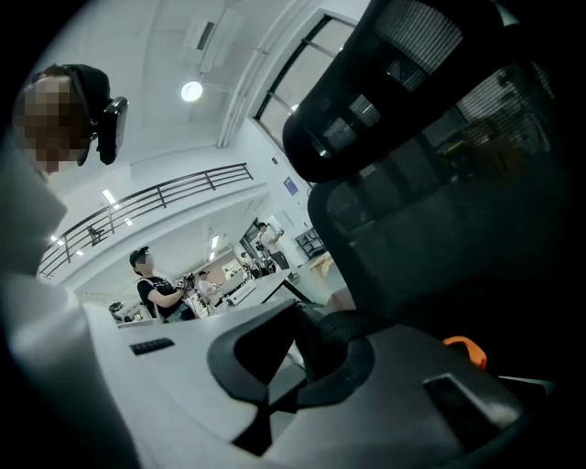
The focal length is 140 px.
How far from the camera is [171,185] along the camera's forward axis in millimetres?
2662

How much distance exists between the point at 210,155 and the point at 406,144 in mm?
5013

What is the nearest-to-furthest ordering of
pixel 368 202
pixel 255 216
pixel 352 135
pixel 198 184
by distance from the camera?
1. pixel 352 135
2. pixel 368 202
3. pixel 198 184
4. pixel 255 216

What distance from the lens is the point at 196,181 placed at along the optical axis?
120.75 inches

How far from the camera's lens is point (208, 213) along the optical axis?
2830 mm

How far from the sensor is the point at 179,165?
2.952 metres

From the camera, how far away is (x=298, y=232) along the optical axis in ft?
13.206

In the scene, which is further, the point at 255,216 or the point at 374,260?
the point at 255,216

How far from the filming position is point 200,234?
3803 millimetres

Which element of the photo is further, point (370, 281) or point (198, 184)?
point (198, 184)

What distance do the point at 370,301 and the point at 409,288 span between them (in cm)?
8.5

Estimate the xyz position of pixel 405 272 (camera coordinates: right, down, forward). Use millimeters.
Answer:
(175, 62, 176)

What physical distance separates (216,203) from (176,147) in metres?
2.517

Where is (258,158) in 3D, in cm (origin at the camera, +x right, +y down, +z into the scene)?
(-101.3, -220.5, 368.9)

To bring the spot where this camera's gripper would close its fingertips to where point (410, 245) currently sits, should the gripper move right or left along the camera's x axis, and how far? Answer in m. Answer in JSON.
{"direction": "right", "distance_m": 0.178}

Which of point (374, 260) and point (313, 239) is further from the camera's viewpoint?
point (313, 239)

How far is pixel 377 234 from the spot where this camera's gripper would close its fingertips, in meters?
0.183

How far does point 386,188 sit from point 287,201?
3702 millimetres

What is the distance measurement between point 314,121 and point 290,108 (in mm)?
3974

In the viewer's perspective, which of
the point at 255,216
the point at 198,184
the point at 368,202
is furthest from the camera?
the point at 255,216

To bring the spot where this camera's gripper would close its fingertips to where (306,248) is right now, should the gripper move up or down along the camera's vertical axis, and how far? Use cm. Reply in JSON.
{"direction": "down", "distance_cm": 38.6}

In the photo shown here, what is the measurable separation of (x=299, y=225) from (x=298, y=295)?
2.962 metres

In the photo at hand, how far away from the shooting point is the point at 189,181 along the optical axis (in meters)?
2.948

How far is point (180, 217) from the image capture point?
8.022 feet

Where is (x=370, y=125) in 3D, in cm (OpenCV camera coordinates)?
(10.7, -15.1, 14.8)

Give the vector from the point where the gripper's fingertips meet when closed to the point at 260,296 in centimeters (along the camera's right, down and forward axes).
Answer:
(-21.1, 36.9, 75.3)

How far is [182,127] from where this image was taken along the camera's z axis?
313.4cm
